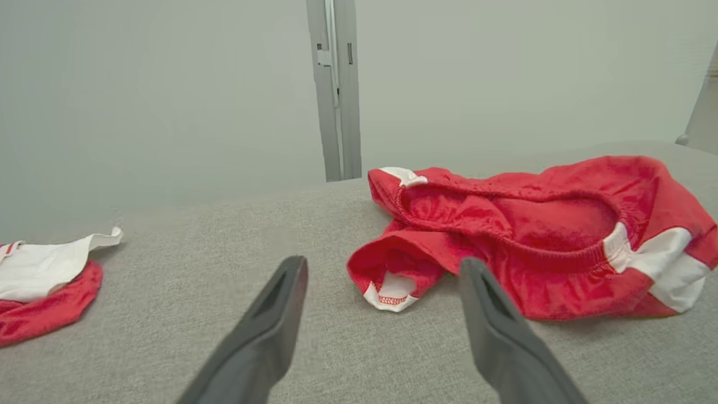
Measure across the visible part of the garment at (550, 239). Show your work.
True span ≈ 24.1 cm
Edges: (359, 248), (717, 232)
Apparent span = √((717 - 359)² + (248 - 232)²) = 358 px
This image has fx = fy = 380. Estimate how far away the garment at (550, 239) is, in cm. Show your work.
Distance from the camera = focal length × true span / apparent span = 380 × 24.1 / 358 = 25.6 cm
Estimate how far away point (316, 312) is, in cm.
26.6
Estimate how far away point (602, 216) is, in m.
0.274
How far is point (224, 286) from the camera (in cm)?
29.4
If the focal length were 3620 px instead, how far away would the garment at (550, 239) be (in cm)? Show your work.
Distance from the camera = focal length × true span / apparent span = 3620 × 24.1 / 358 = 243.7 cm
